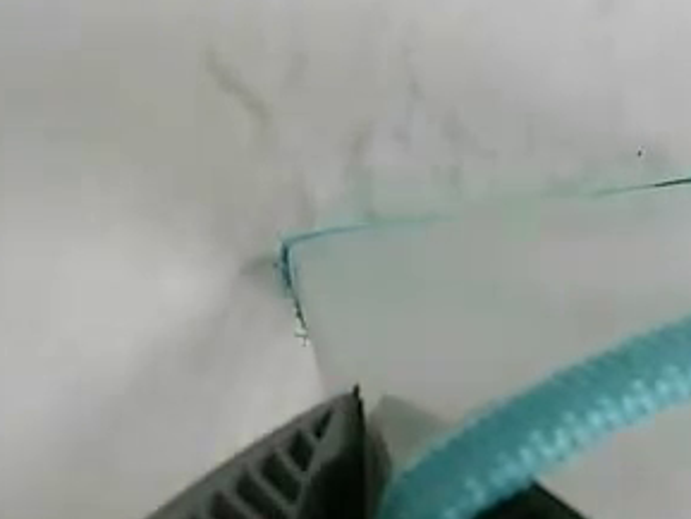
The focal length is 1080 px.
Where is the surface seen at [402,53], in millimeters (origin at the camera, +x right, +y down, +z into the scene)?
(16, -59, 307)

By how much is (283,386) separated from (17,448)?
0.233ft

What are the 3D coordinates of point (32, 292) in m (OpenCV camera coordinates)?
(-0.085, 0.009, 0.302)

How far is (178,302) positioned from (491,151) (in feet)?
0.317

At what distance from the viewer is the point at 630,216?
0.291m

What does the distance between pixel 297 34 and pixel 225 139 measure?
0.121ft

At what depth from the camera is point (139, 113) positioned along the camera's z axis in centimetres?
30.8

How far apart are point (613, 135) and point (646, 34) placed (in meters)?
0.032

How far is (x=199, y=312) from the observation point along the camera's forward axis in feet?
0.984

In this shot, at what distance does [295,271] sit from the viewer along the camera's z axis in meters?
0.299

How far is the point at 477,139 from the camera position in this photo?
0.303m

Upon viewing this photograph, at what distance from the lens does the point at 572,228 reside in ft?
0.948

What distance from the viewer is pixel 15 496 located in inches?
11.61

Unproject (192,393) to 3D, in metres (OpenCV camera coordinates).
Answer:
(-0.041, 0.036, 0.297)

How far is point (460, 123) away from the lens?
0.304m

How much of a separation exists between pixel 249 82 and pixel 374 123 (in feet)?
0.123

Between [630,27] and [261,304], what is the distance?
13.2 centimetres

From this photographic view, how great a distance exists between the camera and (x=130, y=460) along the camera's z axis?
295 millimetres
